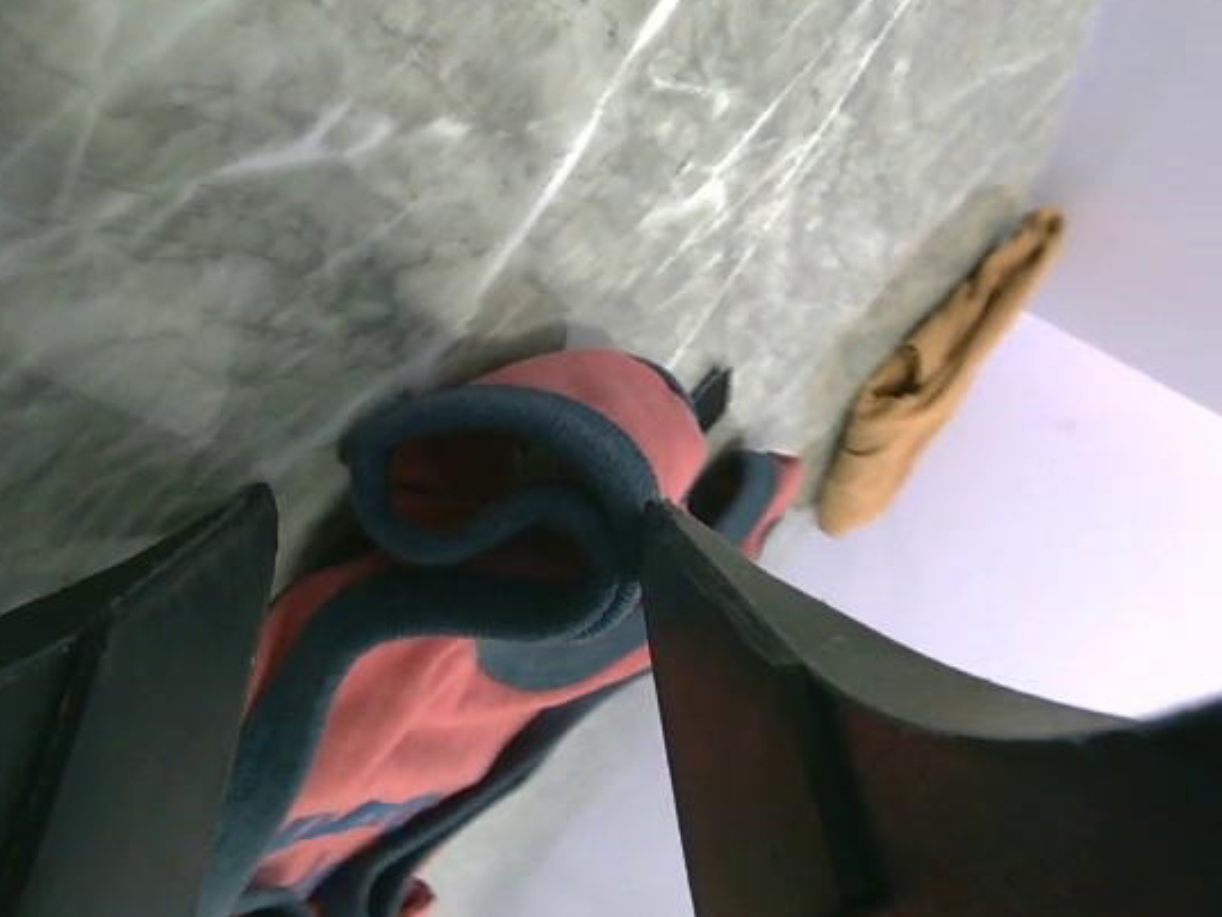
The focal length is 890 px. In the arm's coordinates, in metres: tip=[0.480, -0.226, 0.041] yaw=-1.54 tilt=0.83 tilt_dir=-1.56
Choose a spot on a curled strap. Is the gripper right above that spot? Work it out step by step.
Curled strap: pixel (501, 517)
Where the gripper would land: (372, 446)
Gap right in the image ≈ 0.008 m
Gap up in the image ≈ -0.006 m
Image right, in the arm's axes = (cos(yaw), sin(yaw)) = (cos(-1.54), sin(-1.54)) = (0.031, -1.000)
Image up, in the arm's axes = (-sin(yaw), cos(yaw)) = (1.000, 0.031)
Move = gap right × image right + gap up × image up = 0.008 × (0.031, -1.000) + (-0.006) × (1.000, 0.031) = (-0.006, -0.008) m
Target = tip + move = (0.480, -0.226) + (-0.006, -0.008) = (0.474, -0.234) m
Distance to move = √((-0.006)² + (-0.008)²) = 0.010 m
Lined up (within 0.02 m)? 0.010 < 0.02, so yes
